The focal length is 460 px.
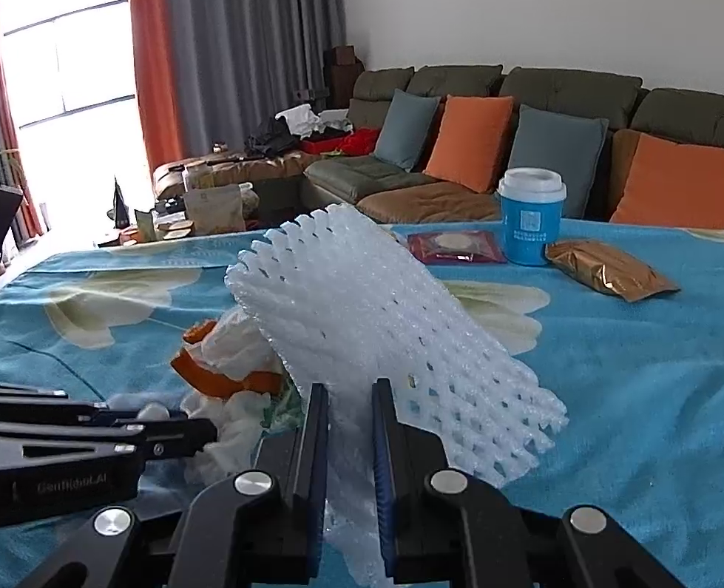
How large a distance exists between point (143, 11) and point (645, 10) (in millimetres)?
3498

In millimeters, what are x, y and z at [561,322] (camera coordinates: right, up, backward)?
(138, -20, -291)

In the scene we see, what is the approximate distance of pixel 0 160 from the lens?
264.4cm

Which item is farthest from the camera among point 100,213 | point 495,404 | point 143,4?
point 100,213

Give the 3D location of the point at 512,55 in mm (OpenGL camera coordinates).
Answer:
(784, 1215, -2010)

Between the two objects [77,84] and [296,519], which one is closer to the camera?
[296,519]

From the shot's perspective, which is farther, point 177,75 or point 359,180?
point 177,75

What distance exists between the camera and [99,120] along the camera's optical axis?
3.220 metres

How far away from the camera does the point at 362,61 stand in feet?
11.341

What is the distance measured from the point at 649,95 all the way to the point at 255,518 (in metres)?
1.759

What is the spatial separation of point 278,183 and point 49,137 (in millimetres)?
2396

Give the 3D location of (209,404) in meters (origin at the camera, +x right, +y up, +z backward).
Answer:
(-0.075, -0.055, -0.212)

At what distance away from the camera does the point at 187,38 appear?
309.7 cm

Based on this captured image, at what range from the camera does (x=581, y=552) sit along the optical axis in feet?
0.185

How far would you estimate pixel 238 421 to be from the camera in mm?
201

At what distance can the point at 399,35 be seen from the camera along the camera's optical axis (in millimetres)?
2886

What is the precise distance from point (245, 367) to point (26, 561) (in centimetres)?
14.7

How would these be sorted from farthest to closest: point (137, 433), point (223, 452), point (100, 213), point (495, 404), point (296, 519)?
1. point (100, 213)
2. point (223, 452)
3. point (137, 433)
4. point (495, 404)
5. point (296, 519)

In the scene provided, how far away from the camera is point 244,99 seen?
353.4cm

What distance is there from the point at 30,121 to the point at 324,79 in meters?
2.644

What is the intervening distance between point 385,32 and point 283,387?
11.436ft

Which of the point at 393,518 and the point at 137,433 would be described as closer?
the point at 393,518

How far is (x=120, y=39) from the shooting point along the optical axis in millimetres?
2995
